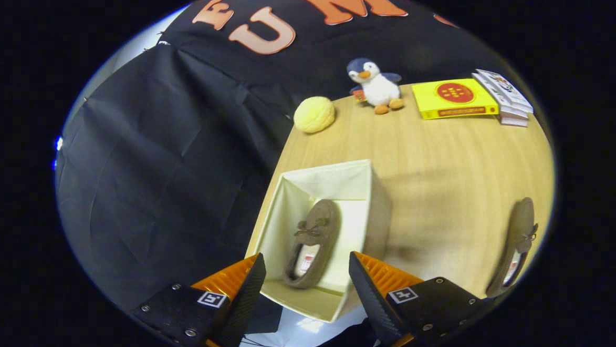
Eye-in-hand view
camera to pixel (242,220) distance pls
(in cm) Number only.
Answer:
96.1
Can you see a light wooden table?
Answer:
yes
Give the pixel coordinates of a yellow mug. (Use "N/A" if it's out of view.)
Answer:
N/A
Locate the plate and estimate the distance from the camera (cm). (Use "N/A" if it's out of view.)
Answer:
N/A
